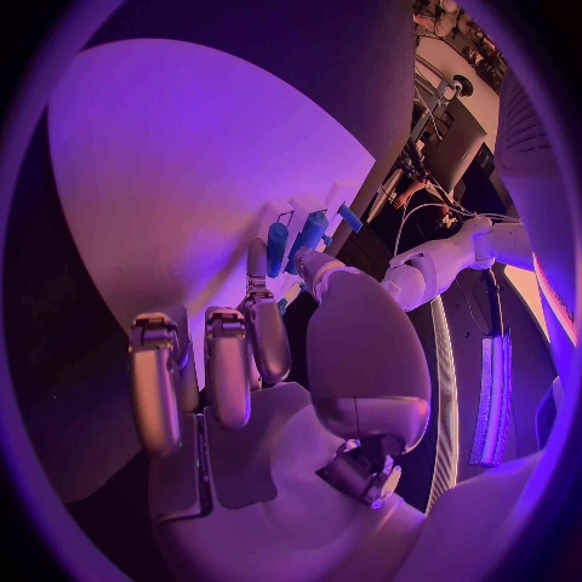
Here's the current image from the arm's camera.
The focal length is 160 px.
Tell which is farther away: the point at x=165, y=143 or the point at x=308, y=160. Answer in JSON.
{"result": "point at x=308, y=160"}

What is the distance between the point at x=308, y=160 and the point at x=284, y=220, measured point to point? I need it in cm. Answer in JSON.
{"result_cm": 5}

whether the point at x=292, y=181 is farther from the viewer than the point at x=243, y=198
Answer in JSON.
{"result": true}

Am I right that the point at x=284, y=220 is closer to the camera than the point at x=285, y=297, or not? Answer in JSON.
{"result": true}

distance from camera to the point at x=218, y=256? I need it in cm. Answer in JSON.
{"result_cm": 11}

The point at x=285, y=297 and the point at x=165, y=143: distance? I need it in cm. Answer in JSON.
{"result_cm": 35}

